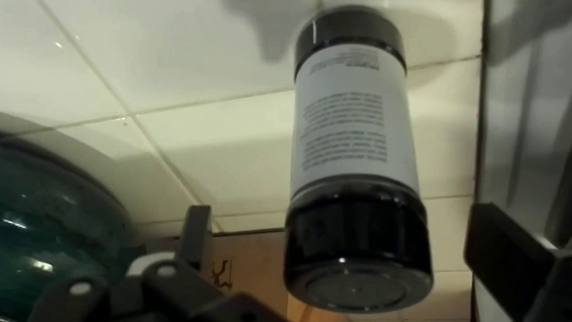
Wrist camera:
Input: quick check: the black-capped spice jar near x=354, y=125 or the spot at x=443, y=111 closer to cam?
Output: It's the black-capped spice jar near x=354, y=125.
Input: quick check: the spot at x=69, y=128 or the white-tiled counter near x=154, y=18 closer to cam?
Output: It's the white-tiled counter near x=154, y=18.
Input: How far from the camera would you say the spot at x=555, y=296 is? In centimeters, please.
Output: About 10.2 centimeters.
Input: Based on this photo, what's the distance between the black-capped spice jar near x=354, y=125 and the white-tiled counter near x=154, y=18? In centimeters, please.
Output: My estimate is 10.1 centimeters.
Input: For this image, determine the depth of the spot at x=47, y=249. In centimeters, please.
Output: It's about 25.7 centimeters away.
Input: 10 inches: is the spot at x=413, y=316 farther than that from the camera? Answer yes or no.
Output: yes
